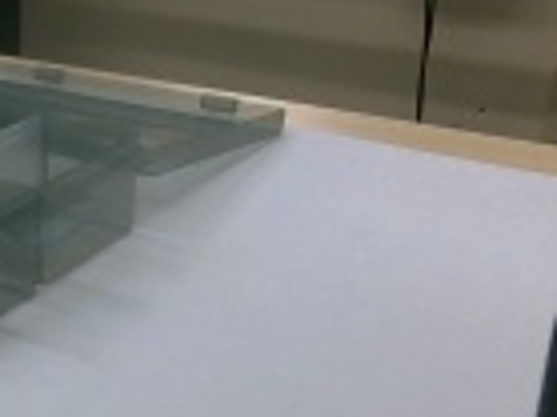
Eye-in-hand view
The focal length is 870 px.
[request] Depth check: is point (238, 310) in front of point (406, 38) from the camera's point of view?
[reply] Yes.
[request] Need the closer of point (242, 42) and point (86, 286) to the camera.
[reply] Point (86, 286).
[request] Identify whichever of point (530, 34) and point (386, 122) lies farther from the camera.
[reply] Point (530, 34).
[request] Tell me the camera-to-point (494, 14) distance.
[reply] 5.0 ft.
